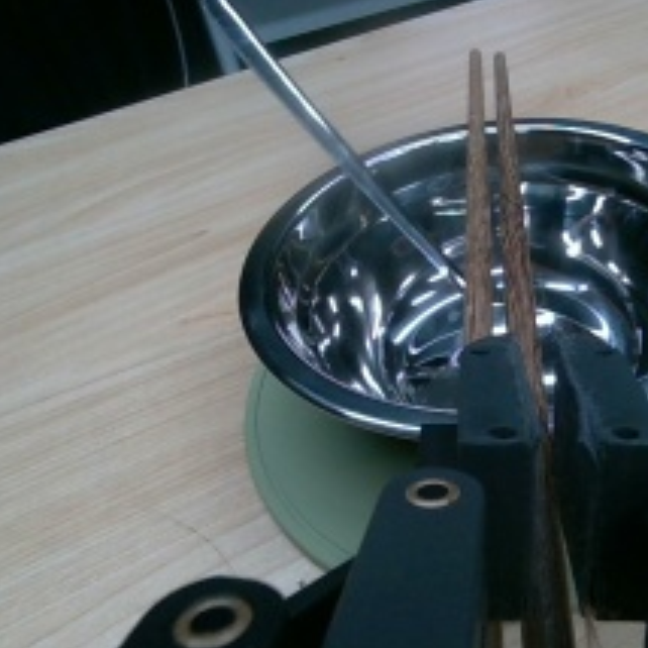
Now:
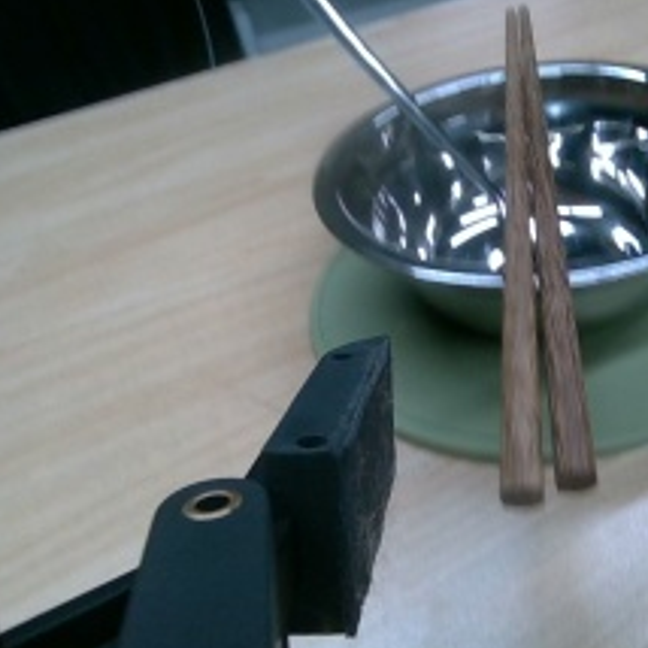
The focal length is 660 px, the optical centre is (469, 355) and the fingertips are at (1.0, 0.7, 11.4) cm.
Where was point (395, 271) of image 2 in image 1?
[323, 411]
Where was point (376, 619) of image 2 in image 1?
out of view
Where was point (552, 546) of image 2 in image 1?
out of view
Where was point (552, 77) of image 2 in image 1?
[526, 135]
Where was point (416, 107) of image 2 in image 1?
[367, 175]
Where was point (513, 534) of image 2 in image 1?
out of view
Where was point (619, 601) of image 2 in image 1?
out of view
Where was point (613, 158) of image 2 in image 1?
[592, 232]
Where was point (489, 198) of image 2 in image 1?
[448, 278]
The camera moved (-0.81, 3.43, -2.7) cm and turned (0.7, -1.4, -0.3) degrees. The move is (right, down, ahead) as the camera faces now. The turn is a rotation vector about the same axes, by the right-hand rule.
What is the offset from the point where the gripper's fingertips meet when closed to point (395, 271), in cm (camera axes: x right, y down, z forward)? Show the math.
In image 1: (323, 411)
Lens distortion: small
Corrected for the turn = (323, 411) rotated by (-0.7, 1.4, 0.3) degrees = (339, 418)
Shift in y = 418 - 271 = 147 px
Pixels from centre = 418 - 355 = 63 px
Depth = (focal length * move down - pixels from centre * move ahead) / shift = (660 * 3.43 - 63 * (-2.7)) / 147 = (2263.8 - (-170.1)) / 147 = 2433.9 / 147 = 16.6 cm
Right of the camera = (x - centre x) * depth / focal length = (395 - 469) * 16.6 / 660 = -1.9 cm
Down from the camera = (y - centre y) * depth / focal length = (271 - 355) * 16.6 / 660 = -2.1 cm
Offset = (right, down, depth) - fingertips = (-1.9, -2.1, 16.6) - (1.0, 0.7, 11.4) = (-2.9, -2.8, 5.2) cm
Would the fingertips close on that exact spot? no
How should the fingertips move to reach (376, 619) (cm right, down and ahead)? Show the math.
In image 1: out of view, so can't triangulate
Depth by eye: about 15.4 cm
Right of the camera = (x - centre x) * depth / focal length = (376 - 469) * 15.4 / 660 = -2.2 cm
Down from the camera = (y - centre y) * depth / focal length = (619 - 355) * 15.4 / 660 = 6.2 cm
Offset = (right, down, depth) - fingertips = (-2.2, 6.2, 15.4) - (1.0, 0.7, 11.4) = (-3.2, 5.5, 4.0) cm
Would the fingertips close on that exact spot? no
